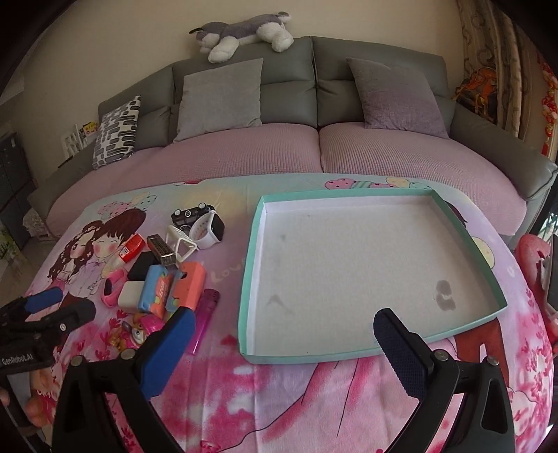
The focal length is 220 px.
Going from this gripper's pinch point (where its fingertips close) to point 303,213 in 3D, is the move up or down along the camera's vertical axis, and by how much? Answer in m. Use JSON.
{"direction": "up", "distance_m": 0.087}

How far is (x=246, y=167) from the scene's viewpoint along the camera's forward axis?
0.506 metres

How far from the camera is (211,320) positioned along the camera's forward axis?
0.216m

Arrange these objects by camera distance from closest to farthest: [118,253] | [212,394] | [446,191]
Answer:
1. [212,394]
2. [118,253]
3. [446,191]

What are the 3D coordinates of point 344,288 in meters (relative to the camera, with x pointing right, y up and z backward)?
(0.067, -0.046, -0.223)

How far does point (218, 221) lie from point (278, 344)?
199 millimetres

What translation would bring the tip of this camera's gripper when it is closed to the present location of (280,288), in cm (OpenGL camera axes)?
(-0.4, -1.0, -10.5)

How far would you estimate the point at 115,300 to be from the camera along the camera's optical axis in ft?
0.749

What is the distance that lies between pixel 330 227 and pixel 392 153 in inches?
15.02

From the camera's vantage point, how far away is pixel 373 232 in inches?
10.87

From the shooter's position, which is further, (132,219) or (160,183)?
(160,183)

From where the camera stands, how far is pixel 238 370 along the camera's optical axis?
0.571ft

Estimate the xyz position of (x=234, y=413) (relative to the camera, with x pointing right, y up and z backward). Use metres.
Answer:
(-0.043, -0.147, -0.143)

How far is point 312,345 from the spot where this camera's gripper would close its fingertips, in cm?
8.4

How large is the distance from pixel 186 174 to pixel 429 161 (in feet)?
2.197

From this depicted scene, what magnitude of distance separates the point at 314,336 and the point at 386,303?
84 millimetres

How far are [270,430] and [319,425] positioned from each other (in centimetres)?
4.1

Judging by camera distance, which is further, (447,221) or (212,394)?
(447,221)

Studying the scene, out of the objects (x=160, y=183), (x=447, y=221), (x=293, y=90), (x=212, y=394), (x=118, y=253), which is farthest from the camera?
(x=293, y=90)

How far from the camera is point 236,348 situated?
0.625ft

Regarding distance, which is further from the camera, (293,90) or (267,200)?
(293,90)

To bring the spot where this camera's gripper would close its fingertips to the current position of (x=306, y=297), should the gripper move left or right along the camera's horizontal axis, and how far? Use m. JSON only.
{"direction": "right", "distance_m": 0.023}

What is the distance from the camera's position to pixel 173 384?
0.161 meters

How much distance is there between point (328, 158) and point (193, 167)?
15.01 inches

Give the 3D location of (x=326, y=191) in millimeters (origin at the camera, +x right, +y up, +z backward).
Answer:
(66, 83, -310)

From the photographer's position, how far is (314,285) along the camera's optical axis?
231 mm

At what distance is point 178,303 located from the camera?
0.708 feet
